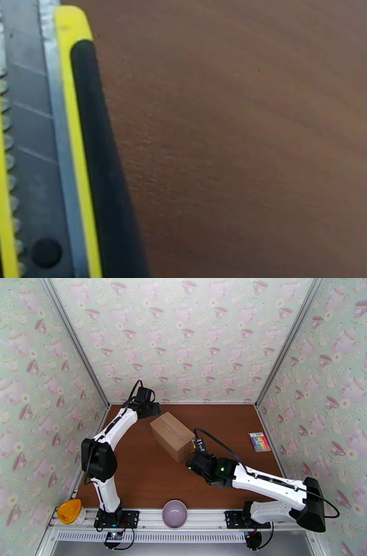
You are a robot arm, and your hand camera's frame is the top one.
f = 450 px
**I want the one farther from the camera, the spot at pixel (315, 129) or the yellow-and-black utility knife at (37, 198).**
spot at pixel (315, 129)

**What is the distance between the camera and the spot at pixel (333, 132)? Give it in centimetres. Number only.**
37.7

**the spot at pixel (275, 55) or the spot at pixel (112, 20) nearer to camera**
spot at pixel (112, 20)

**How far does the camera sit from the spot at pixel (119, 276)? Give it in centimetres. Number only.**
6.7

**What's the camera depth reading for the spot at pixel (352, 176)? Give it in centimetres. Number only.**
37.4

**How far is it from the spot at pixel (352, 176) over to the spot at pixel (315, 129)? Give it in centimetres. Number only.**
5.9

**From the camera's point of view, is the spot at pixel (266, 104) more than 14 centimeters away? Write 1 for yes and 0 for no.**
1

